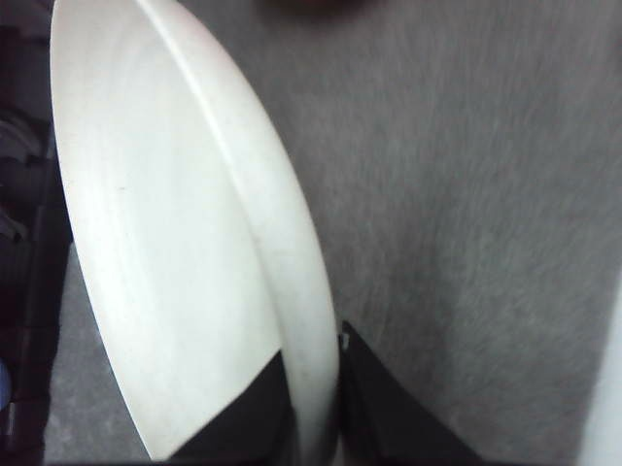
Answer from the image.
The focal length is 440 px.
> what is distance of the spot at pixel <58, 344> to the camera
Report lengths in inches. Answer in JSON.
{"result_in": 12.1}
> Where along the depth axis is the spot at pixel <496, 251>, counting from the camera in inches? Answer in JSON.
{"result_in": 7.1}
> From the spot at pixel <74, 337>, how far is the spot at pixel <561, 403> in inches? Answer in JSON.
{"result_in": 11.5}
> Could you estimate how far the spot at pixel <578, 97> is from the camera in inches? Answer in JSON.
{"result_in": 6.8}
